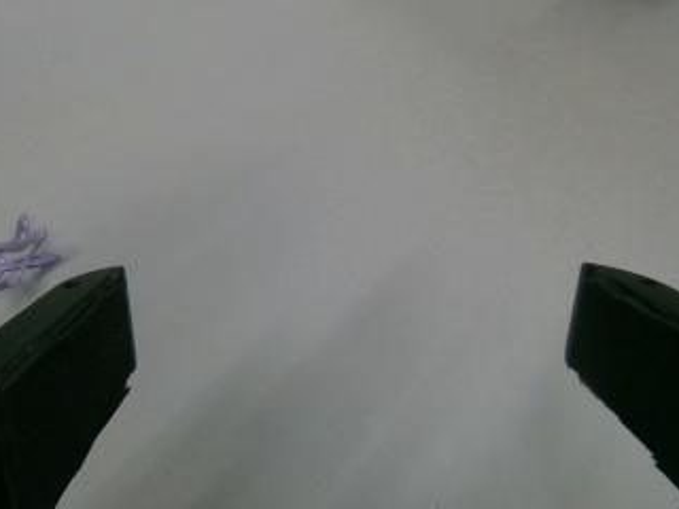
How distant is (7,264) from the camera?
148 mm

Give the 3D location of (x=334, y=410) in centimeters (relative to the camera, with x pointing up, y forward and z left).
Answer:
(-4.6, 13.6, 0.2)

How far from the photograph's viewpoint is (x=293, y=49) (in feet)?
0.753

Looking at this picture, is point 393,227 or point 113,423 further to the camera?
point 393,227

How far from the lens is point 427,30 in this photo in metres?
0.250

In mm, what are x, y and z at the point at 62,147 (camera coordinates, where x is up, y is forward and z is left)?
(44, 179, 114)

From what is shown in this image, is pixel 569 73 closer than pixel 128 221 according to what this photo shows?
No

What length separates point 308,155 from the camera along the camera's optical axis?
0.626 ft

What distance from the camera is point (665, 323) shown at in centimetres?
7.3

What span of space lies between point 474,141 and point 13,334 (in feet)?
0.616

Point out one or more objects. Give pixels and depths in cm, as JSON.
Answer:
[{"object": "small purple star clip", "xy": [15, 257], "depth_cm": 15.0}]

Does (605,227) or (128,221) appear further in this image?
(605,227)

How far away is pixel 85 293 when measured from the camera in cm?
7.4

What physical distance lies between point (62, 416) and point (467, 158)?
6.99 inches

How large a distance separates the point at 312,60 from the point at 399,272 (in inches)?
4.87

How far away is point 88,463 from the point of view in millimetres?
120

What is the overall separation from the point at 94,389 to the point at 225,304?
78 mm

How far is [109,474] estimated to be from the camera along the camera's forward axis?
0.391ft
